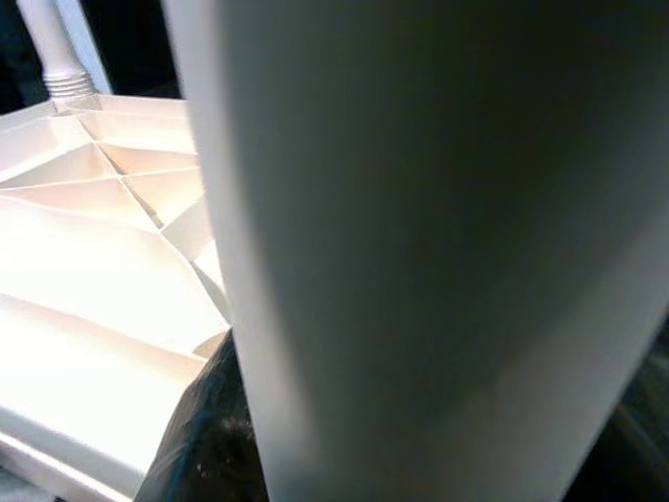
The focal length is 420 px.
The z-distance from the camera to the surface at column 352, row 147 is 4.2 cm.
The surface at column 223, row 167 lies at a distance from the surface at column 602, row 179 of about 4.1 cm.
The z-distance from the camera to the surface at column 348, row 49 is 3.9 cm.
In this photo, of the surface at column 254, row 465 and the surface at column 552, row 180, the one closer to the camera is the surface at column 552, row 180.
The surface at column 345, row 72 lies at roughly 4.0 cm from the camera.
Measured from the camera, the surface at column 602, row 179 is 4.2 cm away.
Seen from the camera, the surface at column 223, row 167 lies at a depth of 5.0 cm.
